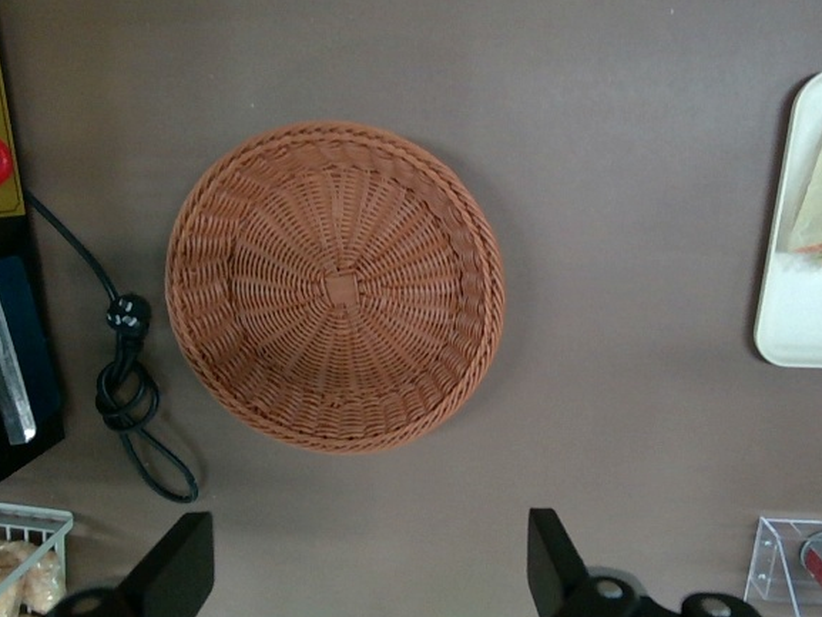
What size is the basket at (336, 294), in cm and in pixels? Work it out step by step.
Actual span ≈ 29.4 cm
Edge pixels: (167, 287), (503, 287)
Span in the image = 503 − 167 = 336 px
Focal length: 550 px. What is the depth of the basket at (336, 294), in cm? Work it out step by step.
Depth = focal length × actual span / span in the image = 550 × 29.4 / 336 = 48.1 cm
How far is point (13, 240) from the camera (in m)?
0.501
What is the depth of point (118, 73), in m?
0.496
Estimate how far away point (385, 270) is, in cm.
51.5
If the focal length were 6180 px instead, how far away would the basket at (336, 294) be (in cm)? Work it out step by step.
Depth = focal length × actual span / span in the image = 6180 × 29.4 / 336 = 540.8 cm
